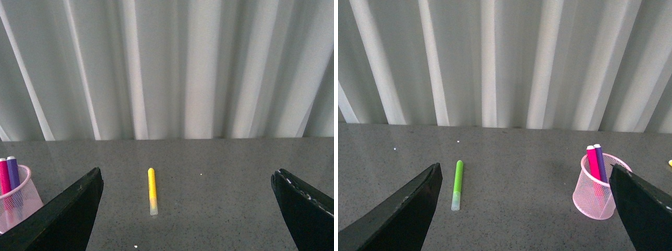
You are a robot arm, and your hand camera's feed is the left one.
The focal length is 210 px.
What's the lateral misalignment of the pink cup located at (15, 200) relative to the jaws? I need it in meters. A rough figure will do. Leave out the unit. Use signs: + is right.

-0.26

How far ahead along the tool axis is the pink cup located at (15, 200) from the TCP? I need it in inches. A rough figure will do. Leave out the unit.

6

